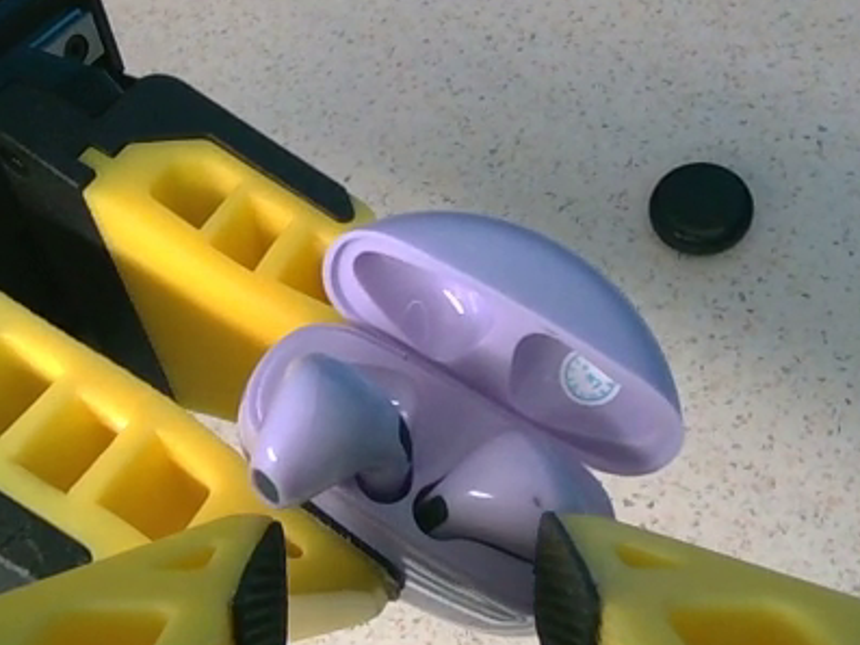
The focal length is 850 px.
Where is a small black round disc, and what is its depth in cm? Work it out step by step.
Location: (700, 208)
Edges: (648, 209), (752, 209)
Size in the image = 752 - 648 = 104 px
True size ≈ 4.9 cm
Distance from the camera = focal length × true size / size in the image = 850 × 4.9 / 104 = 40.0 cm
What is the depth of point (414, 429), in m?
0.100
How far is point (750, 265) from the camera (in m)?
0.412
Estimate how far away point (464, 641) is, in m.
0.362
